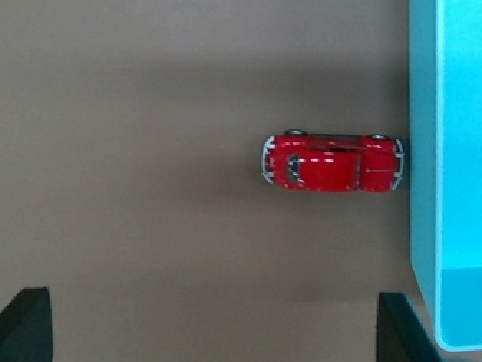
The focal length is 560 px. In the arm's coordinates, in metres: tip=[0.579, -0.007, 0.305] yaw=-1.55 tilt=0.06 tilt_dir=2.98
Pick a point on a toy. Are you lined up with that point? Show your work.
Toy: pixel (330, 163)
Going straight down, the gripper lands at: (243, 113)
Gap right in the image ≈ 0.067 m
Gap up in the image ≈ -0.031 m
Image right, in the arm's axes = (cos(yaw), sin(yaw)) = (cos(-1.55), sin(-1.55)) = (0.021, -1.000)
Image up, in the arm's axes = (-sin(yaw), cos(yaw)) = (1.000, 0.021)
Move = gap right × image right + gap up × image up = 0.067 × (0.021, -1.000) + (-0.031) × (1.000, 0.021) = (-0.030, -0.068) m
Target = tip + move = (0.579, -0.007) + (-0.030, -0.068) = (0.549, -0.075) m
Length of the move = √((-0.030)² + (-0.068)²) = 0.074 m
Lined up (within 0.02 m)? 0.074 ≥ 0.02, so no
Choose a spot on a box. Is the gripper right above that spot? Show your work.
Box: pixel (425, 117)
Going straight down, the gripper lands at: (243, 113)
Gap right in the image ≈ 0.134 m
Gap up in the image ≈ 0.007 m
Image right, in the arm's axes = (cos(yaw), sin(yaw)) = (cos(-1.55), sin(-1.55)) = (0.021, -1.000)
Image up, in the arm's axes = (-sin(yaw), cos(yaw)) = (1.000, 0.021)
Move = gap right × image right + gap up × image up = 0.134 × (0.021, -1.000) + 0.007 × (1.000, 0.021) = (0.010, -0.134) m
Target = tip + move = (0.579, -0.007) + (0.010, -0.134) = (0.589, -0.141) m
Length of the move = √(0.010² + (-0.134)²) = 0.134 m
Lined up (within 0.02 m)? 0.134 ≥ 0.02, so no
